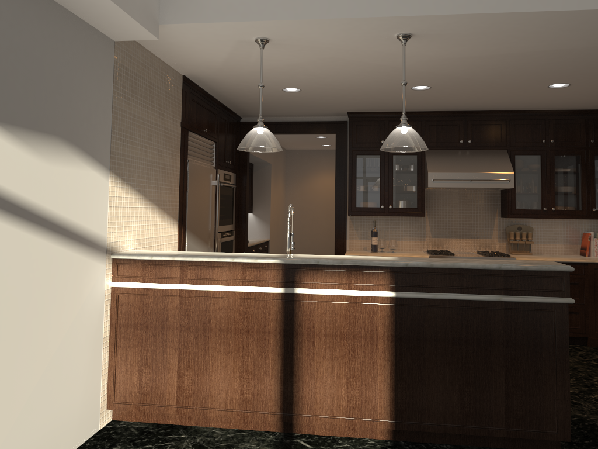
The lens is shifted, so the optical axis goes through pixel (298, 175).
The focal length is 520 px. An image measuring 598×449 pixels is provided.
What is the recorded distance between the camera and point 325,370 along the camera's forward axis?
3.17m

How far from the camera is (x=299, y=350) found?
3.19 metres

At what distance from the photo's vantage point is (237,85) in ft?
16.3

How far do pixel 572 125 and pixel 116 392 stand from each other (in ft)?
17.8

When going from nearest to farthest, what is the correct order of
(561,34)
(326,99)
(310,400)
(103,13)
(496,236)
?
(103,13) < (310,400) < (561,34) < (326,99) < (496,236)

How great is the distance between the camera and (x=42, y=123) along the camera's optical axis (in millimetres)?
2654

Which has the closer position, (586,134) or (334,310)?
(334,310)

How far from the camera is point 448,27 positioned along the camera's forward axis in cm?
335

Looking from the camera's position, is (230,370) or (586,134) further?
(586,134)

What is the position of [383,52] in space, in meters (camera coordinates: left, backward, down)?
(-0.64, -3.89, -0.93)

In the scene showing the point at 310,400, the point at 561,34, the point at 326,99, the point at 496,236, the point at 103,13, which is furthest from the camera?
the point at 496,236

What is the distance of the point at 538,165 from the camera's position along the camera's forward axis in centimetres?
595

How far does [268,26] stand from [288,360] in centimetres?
213

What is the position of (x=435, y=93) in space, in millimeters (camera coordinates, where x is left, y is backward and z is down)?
(-1383, -5230, -830)

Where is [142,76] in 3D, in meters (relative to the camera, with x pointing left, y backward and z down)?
(1.16, -3.82, -0.73)

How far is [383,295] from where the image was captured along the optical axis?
312 cm

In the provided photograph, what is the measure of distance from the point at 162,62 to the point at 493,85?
3.00m

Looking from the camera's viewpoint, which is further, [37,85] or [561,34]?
[561,34]

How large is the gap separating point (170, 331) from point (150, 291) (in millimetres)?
288

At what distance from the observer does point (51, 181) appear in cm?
273

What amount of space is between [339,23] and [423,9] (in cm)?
52

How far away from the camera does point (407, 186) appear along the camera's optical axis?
6129 millimetres

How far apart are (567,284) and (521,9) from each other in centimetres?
164
